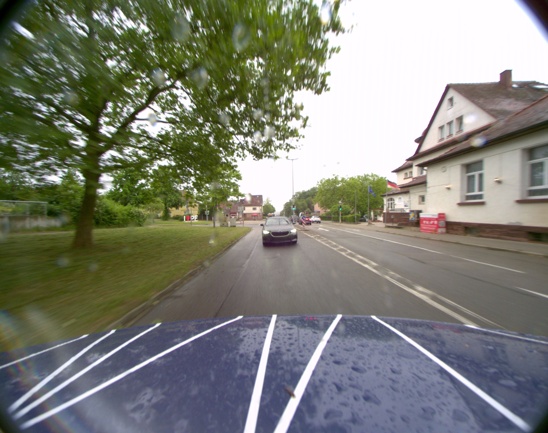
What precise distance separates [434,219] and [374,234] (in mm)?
3995

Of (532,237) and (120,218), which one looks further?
(120,218)

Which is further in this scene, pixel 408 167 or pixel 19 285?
pixel 408 167

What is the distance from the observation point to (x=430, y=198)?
1470 cm

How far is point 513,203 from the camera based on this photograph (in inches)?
374

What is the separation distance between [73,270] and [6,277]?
43.0 inches

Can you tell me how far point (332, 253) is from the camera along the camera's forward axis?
7.73 metres

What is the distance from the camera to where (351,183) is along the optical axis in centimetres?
4285

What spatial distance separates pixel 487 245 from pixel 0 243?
69.4ft

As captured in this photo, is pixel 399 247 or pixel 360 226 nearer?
pixel 399 247

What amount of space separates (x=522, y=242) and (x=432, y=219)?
4.75 m

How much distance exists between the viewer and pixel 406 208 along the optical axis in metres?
26.1

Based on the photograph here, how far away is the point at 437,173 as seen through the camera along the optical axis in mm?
13969

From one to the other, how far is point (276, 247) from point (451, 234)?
39.6 ft

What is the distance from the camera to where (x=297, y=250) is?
892 centimetres

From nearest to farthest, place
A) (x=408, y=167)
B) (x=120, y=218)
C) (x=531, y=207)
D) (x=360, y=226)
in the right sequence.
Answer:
(x=531, y=207) → (x=120, y=218) → (x=360, y=226) → (x=408, y=167)

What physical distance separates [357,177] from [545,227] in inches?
1589

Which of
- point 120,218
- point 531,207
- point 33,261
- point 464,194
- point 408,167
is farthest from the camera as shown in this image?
point 408,167

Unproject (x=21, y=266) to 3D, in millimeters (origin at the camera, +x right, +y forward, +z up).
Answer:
(-7129, 5407, -1342)

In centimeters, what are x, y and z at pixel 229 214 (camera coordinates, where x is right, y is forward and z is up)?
(-1653, 7034, 163)

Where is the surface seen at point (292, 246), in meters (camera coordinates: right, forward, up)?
(0.90, 10.04, -1.46)

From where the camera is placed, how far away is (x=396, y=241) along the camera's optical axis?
10985 millimetres

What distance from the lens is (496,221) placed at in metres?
10.3
